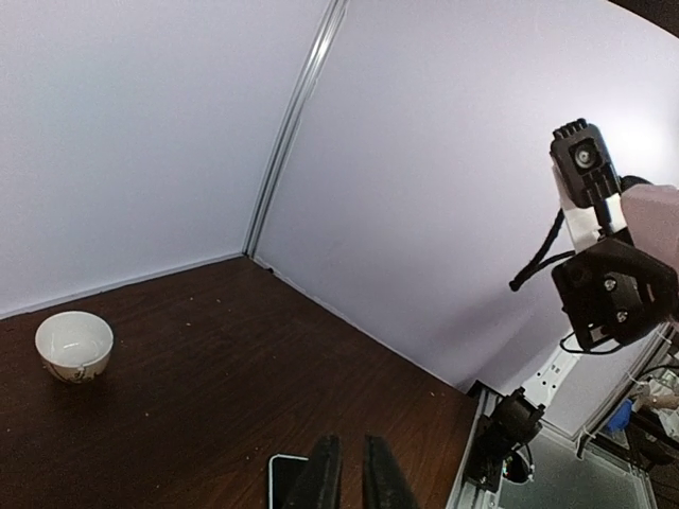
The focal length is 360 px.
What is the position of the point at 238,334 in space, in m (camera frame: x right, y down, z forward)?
(-0.212, 0.132, 0.651)

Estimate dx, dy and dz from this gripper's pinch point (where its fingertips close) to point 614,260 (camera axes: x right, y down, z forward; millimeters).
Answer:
(156, -56, 78)

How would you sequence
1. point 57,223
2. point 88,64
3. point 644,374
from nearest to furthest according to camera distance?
point 88,64, point 57,223, point 644,374

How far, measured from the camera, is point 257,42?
2.141 feet

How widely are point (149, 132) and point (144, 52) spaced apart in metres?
0.149

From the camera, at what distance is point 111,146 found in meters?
0.501

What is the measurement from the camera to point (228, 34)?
0.582 metres

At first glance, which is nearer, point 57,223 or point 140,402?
point 140,402

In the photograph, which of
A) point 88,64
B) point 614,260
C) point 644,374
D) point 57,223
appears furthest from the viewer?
point 644,374

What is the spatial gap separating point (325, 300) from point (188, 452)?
58.8 centimetres

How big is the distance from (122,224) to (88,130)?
7.95 inches

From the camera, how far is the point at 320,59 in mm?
810

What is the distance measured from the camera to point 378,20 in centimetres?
72.7

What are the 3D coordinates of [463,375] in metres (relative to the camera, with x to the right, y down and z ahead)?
(0.273, 0.265, 0.800)

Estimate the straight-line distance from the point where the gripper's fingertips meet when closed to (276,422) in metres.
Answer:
0.459

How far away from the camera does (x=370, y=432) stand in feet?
1.803

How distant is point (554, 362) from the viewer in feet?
1.679

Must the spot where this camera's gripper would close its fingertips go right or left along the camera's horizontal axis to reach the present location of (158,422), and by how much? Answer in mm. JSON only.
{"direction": "left", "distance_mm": 260}

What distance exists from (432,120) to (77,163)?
0.701m

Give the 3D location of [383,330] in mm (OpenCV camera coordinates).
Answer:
(85, 162, 876)

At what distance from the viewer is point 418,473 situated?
49.7 centimetres

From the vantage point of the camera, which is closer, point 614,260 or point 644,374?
point 614,260

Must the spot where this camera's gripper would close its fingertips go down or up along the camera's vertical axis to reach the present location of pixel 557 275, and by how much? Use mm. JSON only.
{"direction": "up", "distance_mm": 47}

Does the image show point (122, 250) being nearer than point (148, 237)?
Yes

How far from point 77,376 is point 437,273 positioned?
0.711m

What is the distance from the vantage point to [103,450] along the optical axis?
1.079 feet

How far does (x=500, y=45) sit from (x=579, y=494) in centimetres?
95.3
